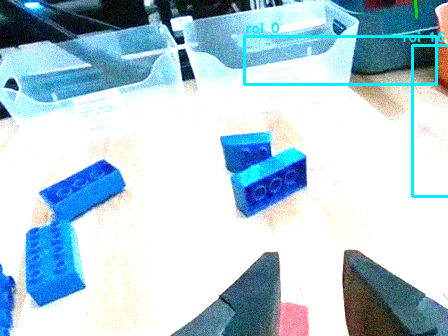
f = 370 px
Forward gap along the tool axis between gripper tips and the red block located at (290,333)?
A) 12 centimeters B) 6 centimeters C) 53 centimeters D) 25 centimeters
B
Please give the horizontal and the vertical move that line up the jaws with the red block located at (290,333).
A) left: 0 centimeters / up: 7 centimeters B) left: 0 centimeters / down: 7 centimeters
B
